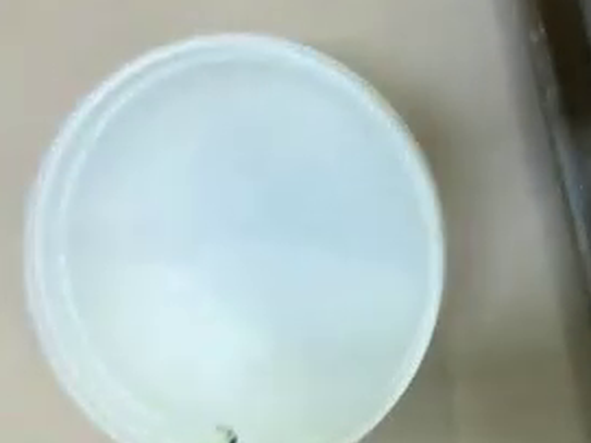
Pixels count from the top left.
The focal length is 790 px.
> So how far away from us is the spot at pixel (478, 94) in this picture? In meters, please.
0.229 m
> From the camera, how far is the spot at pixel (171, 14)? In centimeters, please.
25.4 cm
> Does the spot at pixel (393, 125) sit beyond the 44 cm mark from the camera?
nope
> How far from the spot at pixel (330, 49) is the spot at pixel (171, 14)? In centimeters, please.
5.6 cm
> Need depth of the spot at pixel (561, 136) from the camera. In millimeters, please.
223 mm
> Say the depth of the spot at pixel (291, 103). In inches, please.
8.9 in
